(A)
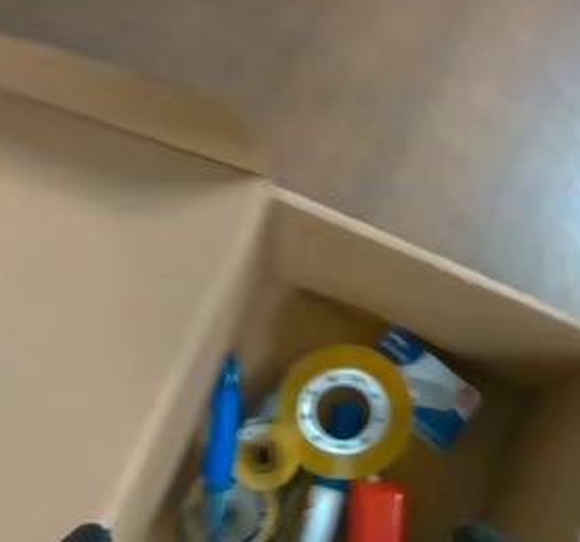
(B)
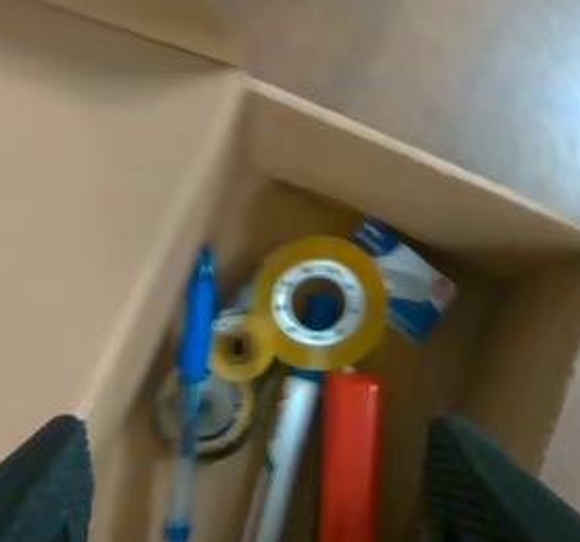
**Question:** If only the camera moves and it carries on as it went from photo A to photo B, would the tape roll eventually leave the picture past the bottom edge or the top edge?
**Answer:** The top edge.

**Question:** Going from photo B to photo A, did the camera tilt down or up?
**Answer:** Up.

